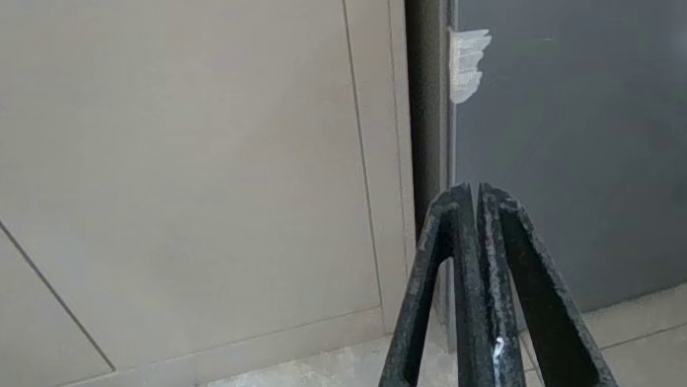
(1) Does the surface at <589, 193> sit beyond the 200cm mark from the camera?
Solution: No
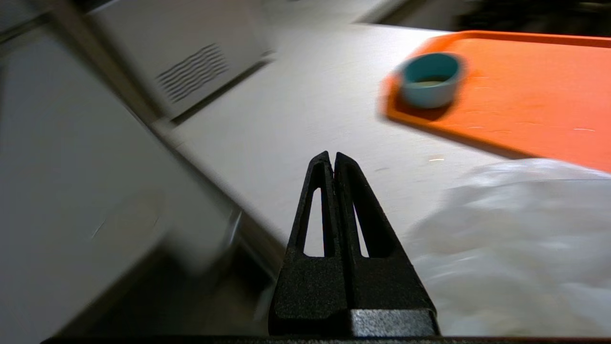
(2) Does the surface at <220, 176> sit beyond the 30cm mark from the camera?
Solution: Yes
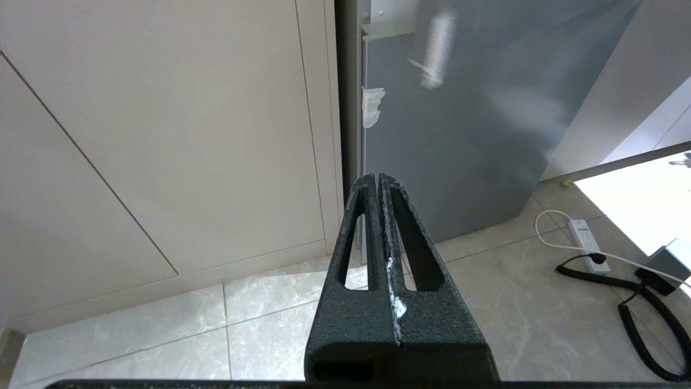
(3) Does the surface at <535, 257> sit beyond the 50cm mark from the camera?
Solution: Yes
